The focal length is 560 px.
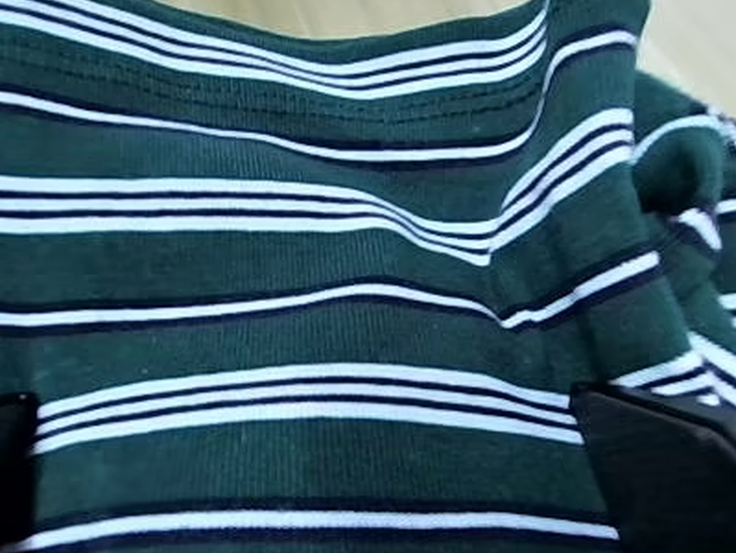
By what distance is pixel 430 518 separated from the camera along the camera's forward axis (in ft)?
0.26

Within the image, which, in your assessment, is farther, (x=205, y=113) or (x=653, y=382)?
(x=205, y=113)

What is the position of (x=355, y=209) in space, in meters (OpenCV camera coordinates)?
(-0.003, -0.014, 0.119)

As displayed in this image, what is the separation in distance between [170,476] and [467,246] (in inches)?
3.02

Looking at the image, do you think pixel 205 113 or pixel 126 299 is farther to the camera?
pixel 205 113

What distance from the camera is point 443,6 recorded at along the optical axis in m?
0.20

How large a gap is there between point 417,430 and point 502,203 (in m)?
0.06

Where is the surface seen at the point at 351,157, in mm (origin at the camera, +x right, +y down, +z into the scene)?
(-4, -27, 133)

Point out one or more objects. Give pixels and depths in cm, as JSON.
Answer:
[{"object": "striped cloth", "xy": [268, 229], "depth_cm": 11.0}]

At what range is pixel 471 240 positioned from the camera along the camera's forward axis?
0.12 metres

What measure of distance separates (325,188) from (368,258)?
22mm

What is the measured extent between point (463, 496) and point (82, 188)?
0.291ft

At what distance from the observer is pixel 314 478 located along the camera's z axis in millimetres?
77

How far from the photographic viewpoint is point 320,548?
2.82 inches

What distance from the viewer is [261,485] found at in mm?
75

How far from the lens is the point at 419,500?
0.259 ft

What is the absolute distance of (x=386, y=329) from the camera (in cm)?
9.8
